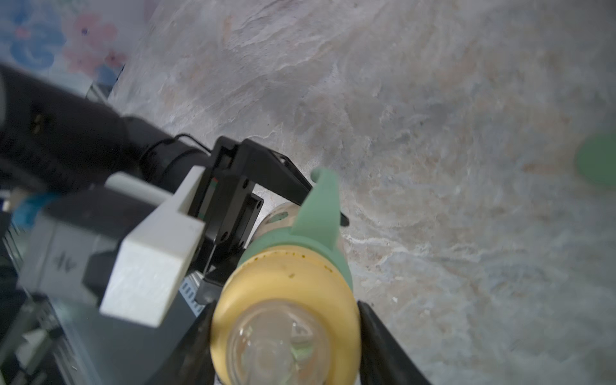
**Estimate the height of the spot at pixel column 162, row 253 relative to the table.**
30.0 cm

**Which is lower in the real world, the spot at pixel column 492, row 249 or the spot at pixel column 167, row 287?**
the spot at pixel column 492, row 249

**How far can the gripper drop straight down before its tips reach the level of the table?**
26.2 cm

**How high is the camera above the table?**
35.3 cm

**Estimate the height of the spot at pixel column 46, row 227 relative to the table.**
31.6 cm

